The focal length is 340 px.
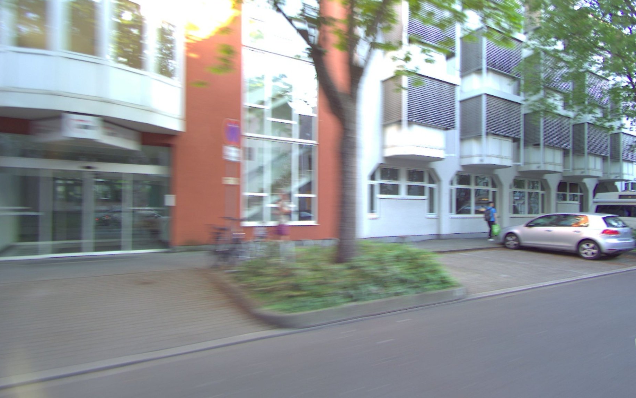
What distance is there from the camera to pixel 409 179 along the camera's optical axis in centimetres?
1480

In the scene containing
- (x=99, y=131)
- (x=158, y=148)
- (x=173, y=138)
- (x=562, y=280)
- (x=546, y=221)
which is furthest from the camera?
(x=546, y=221)

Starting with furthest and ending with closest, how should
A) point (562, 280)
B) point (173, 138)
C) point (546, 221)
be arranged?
point (546, 221)
point (173, 138)
point (562, 280)

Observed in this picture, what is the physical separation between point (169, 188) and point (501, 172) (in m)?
15.9

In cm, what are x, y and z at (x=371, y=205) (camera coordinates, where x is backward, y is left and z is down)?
(-1410, -220, 27)

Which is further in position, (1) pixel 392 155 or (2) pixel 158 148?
(1) pixel 392 155

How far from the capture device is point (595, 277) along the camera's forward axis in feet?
25.4

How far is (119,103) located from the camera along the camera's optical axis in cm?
822

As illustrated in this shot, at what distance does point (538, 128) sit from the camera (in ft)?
56.5

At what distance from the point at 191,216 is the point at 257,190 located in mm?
2267

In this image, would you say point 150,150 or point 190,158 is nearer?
point 190,158

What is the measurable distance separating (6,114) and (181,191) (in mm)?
4223

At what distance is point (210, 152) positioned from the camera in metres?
10.6

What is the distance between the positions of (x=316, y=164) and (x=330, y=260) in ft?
22.0

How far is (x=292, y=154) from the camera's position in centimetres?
1201

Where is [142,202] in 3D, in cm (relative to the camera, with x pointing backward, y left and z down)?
(-1005, 515, 9)

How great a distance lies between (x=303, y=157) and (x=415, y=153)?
5.11 meters

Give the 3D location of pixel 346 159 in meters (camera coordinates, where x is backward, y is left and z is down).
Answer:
(-5.72, -0.47, -0.64)

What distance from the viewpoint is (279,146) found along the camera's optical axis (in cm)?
1365

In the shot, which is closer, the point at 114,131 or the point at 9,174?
the point at 114,131

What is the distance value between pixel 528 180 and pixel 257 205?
59.0 ft

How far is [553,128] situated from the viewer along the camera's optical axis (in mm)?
18091

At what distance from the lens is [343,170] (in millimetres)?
5738
